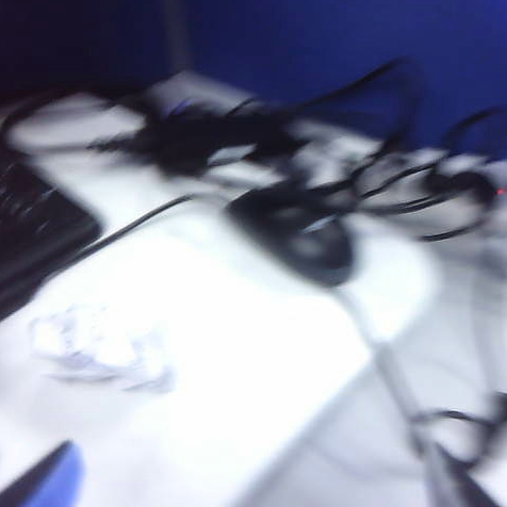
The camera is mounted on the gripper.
In the photo, the keyboard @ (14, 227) is found to the left of the gripper.
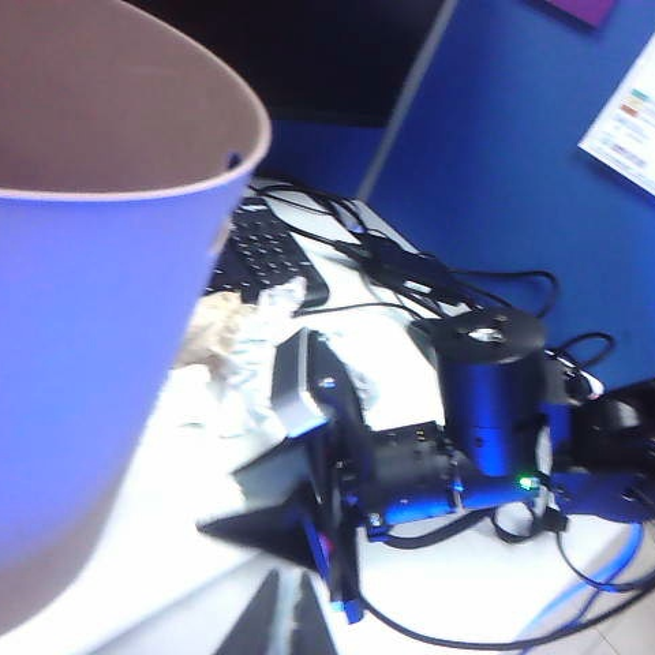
In the photo, the trash can is found to the left of the gripper.
